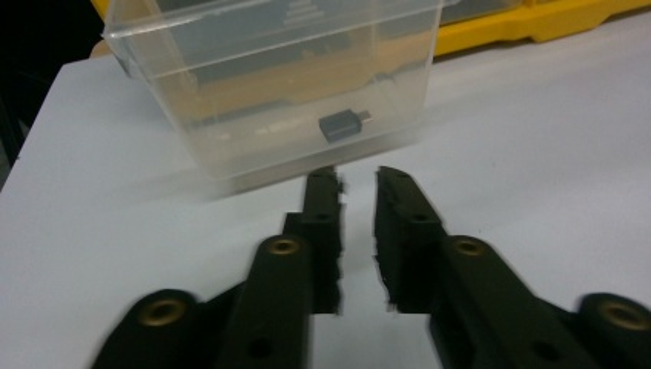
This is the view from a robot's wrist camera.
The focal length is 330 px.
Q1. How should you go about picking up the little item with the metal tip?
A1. I should reach in from above, clear of the container's walls, and grip it gently by its grey body.

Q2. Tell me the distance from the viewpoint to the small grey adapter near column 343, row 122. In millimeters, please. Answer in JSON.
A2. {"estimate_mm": 164}

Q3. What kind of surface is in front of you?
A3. It's a plain, smooth white surface that looks like a tabletop.

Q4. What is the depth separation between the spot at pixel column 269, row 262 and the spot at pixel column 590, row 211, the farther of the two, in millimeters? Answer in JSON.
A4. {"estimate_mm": 91}

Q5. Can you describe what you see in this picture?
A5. My open black gripper fingers point towards a clear plastic container with a small grey plug-like object in it, with something yellow behind it.

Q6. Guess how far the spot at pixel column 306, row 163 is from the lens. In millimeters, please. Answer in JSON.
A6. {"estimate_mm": 197}

